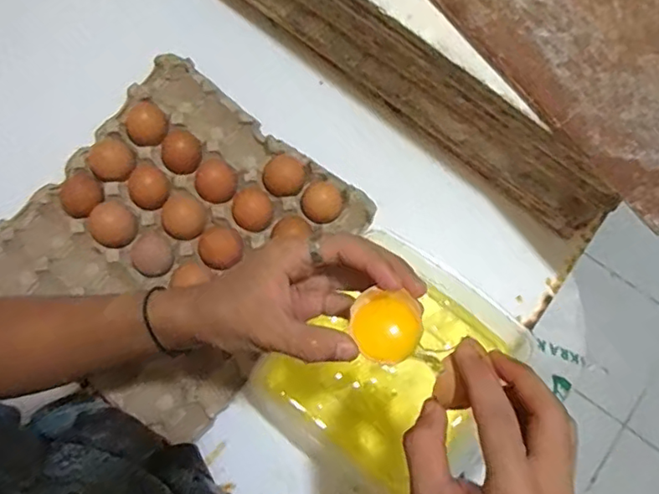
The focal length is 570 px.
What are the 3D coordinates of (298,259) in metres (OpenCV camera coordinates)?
(-0.018, 0.007, 0.323)

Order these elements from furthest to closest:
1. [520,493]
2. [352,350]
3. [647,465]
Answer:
[647,465]
[352,350]
[520,493]

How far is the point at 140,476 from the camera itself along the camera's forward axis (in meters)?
0.415

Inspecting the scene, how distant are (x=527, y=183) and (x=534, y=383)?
1.104 feet

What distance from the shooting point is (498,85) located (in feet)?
1.629

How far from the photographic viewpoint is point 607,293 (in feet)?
4.540

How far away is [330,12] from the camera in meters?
0.588

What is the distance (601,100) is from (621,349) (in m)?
1.079

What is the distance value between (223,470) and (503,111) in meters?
0.433

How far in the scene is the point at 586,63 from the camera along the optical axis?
49.2 centimetres

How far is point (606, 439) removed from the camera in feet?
4.452

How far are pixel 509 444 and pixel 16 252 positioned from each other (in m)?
0.504

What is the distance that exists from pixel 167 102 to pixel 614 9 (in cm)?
45.3

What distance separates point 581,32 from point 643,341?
1118mm

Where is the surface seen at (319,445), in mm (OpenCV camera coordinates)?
(-11, 198, 569)

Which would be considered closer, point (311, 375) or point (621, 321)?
point (311, 375)

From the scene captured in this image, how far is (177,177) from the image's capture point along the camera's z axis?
0.585 metres

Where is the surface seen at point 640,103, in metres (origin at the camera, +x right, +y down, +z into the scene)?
(0.257, -0.119, 0.487)

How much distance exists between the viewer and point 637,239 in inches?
54.93

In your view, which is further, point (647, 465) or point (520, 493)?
point (647, 465)

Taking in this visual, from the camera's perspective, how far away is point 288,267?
12.72 inches

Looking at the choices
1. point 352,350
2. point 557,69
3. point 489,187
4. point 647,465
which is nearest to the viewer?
point 352,350
